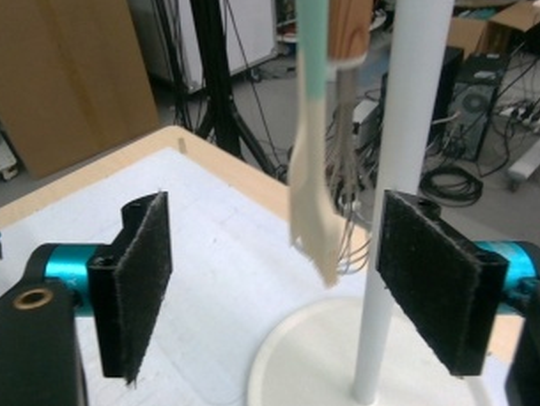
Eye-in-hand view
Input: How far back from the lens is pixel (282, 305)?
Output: 43.7 centimeters
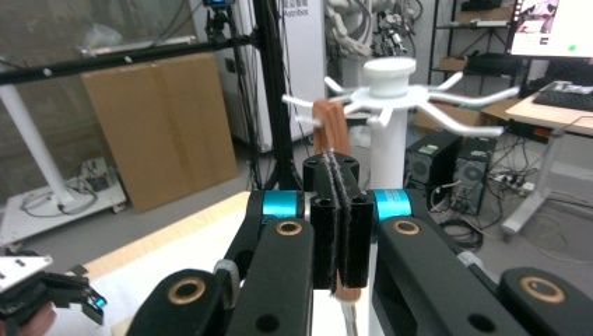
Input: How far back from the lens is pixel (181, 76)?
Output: 182.1 centimeters
